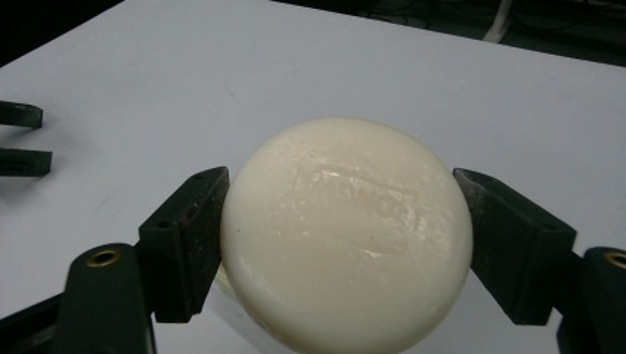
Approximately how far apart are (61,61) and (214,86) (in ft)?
0.787

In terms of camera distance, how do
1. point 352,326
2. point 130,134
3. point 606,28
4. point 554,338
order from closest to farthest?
point 352,326, point 554,338, point 130,134, point 606,28

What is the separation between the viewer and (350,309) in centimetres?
7.3

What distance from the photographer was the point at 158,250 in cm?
6.9

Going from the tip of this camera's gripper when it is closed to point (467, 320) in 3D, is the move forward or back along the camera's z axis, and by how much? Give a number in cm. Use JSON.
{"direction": "forward", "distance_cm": 6.5}

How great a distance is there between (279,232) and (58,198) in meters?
0.281

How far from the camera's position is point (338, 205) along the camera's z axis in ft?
0.267

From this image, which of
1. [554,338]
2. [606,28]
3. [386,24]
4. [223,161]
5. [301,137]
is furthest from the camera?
[606,28]

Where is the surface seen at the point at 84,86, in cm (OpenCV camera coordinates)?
(-26.4, -10.7, 37.0)

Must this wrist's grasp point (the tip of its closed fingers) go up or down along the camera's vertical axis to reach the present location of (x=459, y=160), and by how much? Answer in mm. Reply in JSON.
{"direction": "up", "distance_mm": 22}

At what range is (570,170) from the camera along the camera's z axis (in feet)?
0.740

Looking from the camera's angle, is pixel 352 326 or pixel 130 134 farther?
pixel 130 134

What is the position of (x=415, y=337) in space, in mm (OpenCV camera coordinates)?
(23, 36, 72)

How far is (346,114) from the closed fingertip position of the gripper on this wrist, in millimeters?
188

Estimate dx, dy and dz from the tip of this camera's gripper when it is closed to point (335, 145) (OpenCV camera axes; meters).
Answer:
(-0.002, -0.017, -0.023)

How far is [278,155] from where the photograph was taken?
0.090 metres

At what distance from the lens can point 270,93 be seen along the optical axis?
31.8 centimetres

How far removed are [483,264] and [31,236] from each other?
1.026 ft

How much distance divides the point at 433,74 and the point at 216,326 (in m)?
0.280

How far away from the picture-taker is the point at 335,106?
29.5 centimetres

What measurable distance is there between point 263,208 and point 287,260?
1.5 centimetres

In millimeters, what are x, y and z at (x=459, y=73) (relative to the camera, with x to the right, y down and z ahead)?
(140, -99, 301)

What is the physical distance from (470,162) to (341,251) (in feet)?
0.653

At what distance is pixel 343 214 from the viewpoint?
0.264ft

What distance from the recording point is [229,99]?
320 millimetres

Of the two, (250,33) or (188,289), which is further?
(250,33)

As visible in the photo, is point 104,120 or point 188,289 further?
point 104,120
